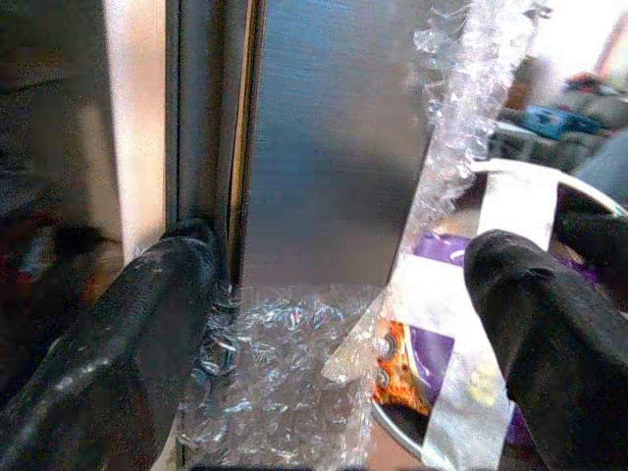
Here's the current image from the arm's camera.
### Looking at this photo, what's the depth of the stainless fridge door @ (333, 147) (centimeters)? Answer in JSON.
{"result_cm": 9.7}

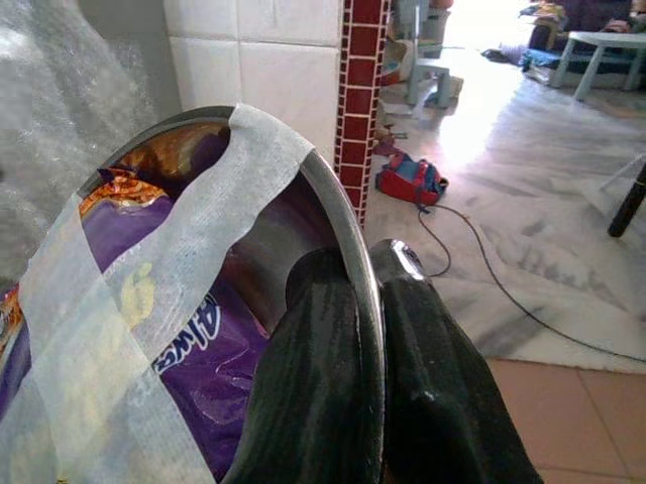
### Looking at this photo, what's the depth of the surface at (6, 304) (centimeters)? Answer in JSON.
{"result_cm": 14.8}

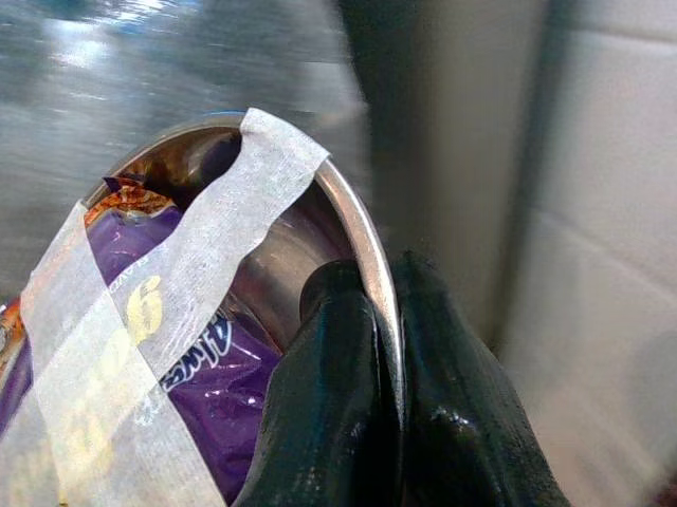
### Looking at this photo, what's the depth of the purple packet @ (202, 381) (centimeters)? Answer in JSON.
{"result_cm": 9.8}

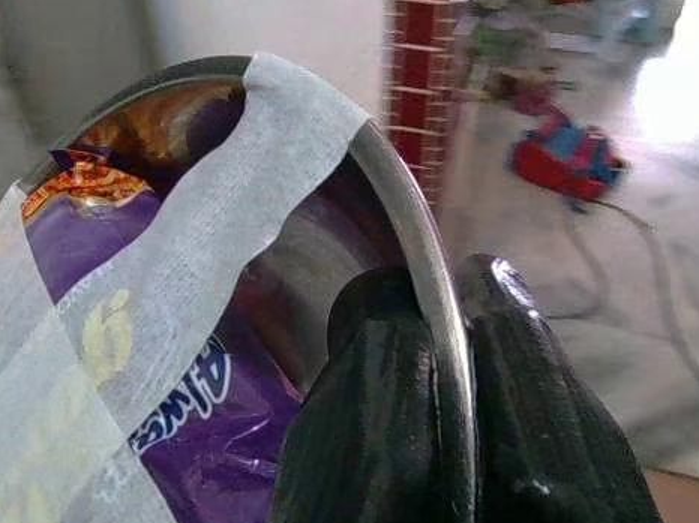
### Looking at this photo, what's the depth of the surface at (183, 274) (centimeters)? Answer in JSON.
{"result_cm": 10.9}

